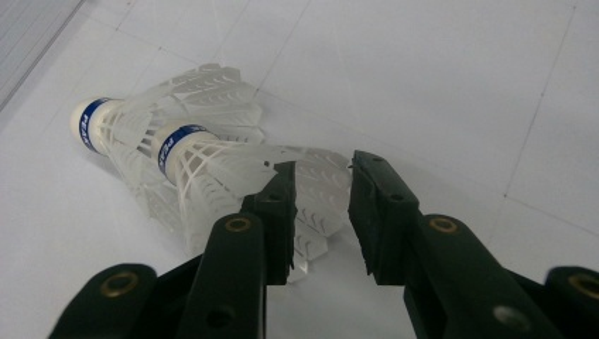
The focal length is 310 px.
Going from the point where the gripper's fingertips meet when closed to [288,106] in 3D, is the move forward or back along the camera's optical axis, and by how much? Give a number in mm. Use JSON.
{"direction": "forward", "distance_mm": 36}

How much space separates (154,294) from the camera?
5.7cm

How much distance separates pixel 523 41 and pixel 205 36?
159mm

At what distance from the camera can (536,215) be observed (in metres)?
0.128

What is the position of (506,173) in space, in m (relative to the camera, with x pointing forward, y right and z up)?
(0.133, 0.090, -0.002)

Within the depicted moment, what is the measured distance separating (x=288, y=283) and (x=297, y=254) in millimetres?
17

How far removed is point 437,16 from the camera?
0.504ft

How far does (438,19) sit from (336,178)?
0.105 m

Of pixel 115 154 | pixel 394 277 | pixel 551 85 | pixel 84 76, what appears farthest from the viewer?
pixel 84 76

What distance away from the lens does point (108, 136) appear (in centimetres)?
11.9

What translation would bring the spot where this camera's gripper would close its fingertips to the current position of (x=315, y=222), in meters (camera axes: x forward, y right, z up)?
(0.002, -0.003, -0.013)

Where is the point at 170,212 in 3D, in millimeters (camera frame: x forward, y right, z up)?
(120, -51, -17)

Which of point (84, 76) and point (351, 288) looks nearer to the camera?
point (351, 288)

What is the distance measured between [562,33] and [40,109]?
0.867 ft

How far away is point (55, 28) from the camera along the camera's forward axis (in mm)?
170

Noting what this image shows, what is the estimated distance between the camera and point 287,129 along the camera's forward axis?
14.6cm

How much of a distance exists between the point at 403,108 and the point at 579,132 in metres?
0.077

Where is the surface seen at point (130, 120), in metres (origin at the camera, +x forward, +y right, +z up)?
(0.115, -0.063, 0.018)

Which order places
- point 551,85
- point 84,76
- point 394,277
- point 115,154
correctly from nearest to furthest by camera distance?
point 394,277
point 115,154
point 551,85
point 84,76

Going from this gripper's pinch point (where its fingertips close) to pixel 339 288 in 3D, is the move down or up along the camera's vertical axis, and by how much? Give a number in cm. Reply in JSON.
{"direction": "down", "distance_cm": 4.3}

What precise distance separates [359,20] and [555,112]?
0.101m

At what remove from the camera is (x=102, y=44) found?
0.545ft

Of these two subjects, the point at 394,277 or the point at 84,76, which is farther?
the point at 84,76

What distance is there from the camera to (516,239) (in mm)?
126

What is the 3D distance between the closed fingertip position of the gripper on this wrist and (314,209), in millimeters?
9

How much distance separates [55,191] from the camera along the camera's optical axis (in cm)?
14.7
